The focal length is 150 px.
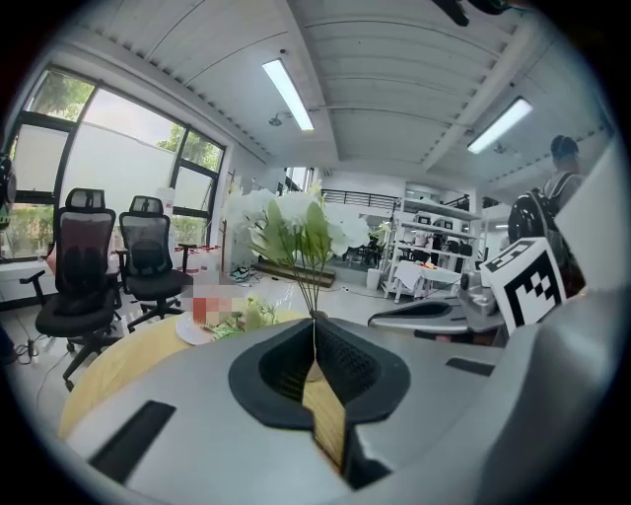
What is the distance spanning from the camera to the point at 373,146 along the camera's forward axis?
7.999 ft

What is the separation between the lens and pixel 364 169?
2962 mm

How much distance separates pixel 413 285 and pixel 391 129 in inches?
93.11

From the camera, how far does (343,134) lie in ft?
7.44

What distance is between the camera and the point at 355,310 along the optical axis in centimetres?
195.8

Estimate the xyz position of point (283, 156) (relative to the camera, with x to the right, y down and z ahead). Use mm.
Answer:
(-759, -2302, 3359)

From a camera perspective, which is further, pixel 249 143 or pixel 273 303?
pixel 249 143

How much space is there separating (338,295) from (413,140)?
2.98 metres

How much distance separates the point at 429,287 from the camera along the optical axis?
2.10m

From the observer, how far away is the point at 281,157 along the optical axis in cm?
337.8

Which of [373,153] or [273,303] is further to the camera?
[373,153]

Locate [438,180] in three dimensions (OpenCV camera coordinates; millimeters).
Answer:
(2751, -1479, 2553)

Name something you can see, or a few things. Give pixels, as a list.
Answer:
- stems (309, 289)

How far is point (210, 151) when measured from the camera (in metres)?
2.19

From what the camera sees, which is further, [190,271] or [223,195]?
[223,195]

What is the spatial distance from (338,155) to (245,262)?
301.5 centimetres

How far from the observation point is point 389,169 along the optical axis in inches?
111.47

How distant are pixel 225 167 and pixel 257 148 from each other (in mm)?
981
